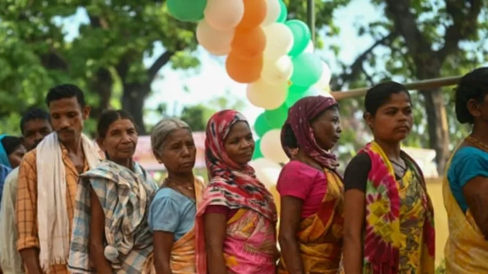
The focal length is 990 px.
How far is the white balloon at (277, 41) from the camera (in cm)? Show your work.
Endpoints: (275, 22), (275, 60)
Physical span ≈ 30.4 cm
Span in pixels = 60 - 22 = 38 px
Depth = focal length · physical span / span in pixels = 990 · 30.4 / 38 = 792.0 cm
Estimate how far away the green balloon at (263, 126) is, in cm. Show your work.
Endpoints: (264, 112), (260, 137)
Physical span ≈ 22.9 cm
Span in pixels = √((264 - 260)² + (137 - 112)²) = 25 px
Depth = focal length · physical span / span in pixels = 990 · 22.9 / 25 = 906.8 cm
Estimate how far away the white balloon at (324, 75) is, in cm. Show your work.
Endpoints: (325, 62), (316, 87)
Physical span ≈ 23.7 cm
Span in pixels = √((325 - 316)² + (87 - 62)²) = 27 px
Depth = focal length · physical span / span in pixels = 990 · 23.7 / 27 = 869.0 cm
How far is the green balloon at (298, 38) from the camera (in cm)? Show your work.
Endpoints: (292, 19), (296, 56)
Physical span ≈ 31.9 cm
Span in pixels = √((296 - 292)² + (56 - 19)²) = 37 px
Depth = focal length · physical span / span in pixels = 990 · 31.9 / 37 = 853.5 cm
